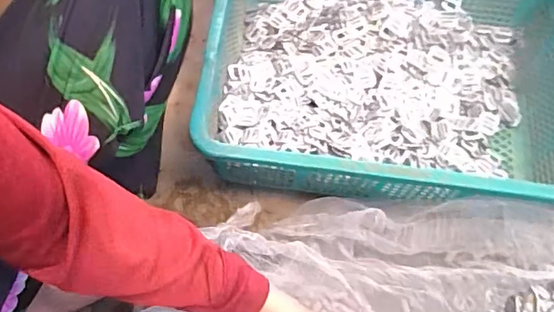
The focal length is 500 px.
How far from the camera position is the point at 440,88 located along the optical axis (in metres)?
0.747

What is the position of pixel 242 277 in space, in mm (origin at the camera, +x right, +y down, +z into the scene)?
(-29, 100, 396)

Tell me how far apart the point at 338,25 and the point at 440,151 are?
239 mm

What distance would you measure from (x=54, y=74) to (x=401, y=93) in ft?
1.654

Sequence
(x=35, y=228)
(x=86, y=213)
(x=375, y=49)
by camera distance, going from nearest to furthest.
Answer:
(x=35, y=228) → (x=86, y=213) → (x=375, y=49)

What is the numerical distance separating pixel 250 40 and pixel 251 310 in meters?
0.509

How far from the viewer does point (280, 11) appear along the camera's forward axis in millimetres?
809

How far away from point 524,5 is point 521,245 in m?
0.383

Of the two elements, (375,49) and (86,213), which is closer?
(86,213)

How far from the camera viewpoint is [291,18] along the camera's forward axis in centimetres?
80.2

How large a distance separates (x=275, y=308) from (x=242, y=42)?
1.640 feet

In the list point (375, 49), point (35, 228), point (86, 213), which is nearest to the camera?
point (35, 228)

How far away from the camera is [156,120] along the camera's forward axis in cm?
43.6

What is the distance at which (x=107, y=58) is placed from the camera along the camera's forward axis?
0.368 m

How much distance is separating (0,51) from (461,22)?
66.8 centimetres

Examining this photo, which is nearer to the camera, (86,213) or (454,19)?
(86,213)

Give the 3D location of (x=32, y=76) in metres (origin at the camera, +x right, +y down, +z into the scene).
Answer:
(-0.182, -0.059, 0.356)

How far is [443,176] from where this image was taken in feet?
1.928

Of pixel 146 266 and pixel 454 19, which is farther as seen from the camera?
pixel 454 19

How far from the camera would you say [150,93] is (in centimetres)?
40.1

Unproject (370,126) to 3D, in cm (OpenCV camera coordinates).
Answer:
(11.8, -3.6, 67.7)

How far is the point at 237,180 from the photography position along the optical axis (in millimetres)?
678

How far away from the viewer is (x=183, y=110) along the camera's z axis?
29.32 inches
